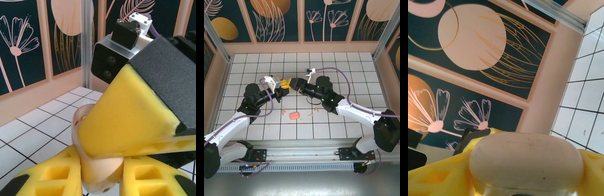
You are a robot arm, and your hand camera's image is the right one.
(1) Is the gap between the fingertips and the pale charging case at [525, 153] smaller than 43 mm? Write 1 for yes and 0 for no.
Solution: 1
